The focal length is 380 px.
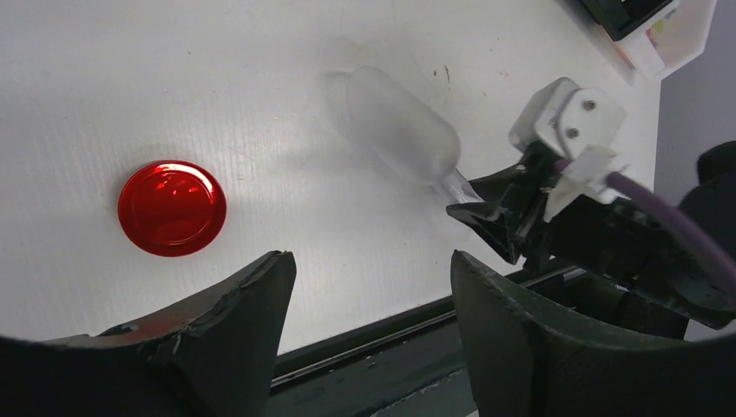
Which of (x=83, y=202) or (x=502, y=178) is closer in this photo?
(x=83, y=202)

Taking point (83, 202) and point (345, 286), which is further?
point (345, 286)

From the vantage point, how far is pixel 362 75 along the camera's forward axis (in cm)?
31.8

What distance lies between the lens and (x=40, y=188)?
0.703 feet

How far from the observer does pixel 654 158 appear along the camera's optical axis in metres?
0.648

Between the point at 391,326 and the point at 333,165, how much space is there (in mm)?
169

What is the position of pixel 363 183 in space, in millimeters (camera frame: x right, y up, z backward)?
(-9, 25, -332)

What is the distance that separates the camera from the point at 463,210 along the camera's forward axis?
1.093ft

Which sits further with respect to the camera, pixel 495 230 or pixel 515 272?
pixel 515 272

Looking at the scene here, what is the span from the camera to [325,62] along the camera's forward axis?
11.78 inches

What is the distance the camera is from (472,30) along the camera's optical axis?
1.248 ft

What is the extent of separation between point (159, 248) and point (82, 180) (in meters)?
0.059

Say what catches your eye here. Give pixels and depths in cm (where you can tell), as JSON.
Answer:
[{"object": "lid", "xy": [172, 208], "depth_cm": 24.6}, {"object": "clear plastic scoop", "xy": [402, 129]}]

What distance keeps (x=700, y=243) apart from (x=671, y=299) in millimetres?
90

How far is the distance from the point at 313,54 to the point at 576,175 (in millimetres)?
210

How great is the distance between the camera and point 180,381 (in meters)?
0.065

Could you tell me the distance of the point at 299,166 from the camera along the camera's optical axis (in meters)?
0.298

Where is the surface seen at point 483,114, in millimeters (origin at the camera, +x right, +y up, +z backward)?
(117, 105, -404)
